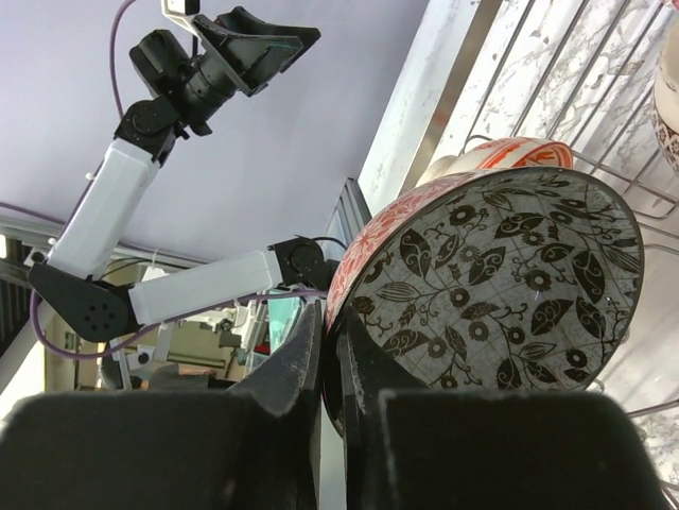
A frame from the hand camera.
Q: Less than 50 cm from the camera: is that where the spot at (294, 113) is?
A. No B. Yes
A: A.
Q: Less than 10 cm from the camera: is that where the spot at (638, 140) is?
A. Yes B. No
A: B.
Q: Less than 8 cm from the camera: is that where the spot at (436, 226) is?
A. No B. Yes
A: A.
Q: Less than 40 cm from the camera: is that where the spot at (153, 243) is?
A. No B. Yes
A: A.
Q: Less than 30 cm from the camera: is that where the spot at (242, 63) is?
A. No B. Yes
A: A.
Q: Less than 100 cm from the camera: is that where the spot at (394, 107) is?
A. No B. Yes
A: B.
